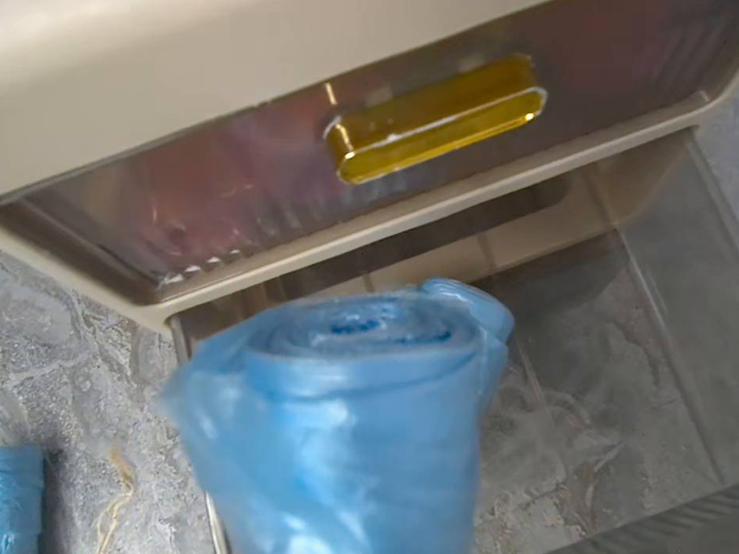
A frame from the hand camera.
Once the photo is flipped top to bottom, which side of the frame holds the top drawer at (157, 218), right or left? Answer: Left.
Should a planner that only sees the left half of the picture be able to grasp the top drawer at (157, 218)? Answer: Yes.
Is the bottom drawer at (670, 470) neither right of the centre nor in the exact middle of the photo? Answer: No.
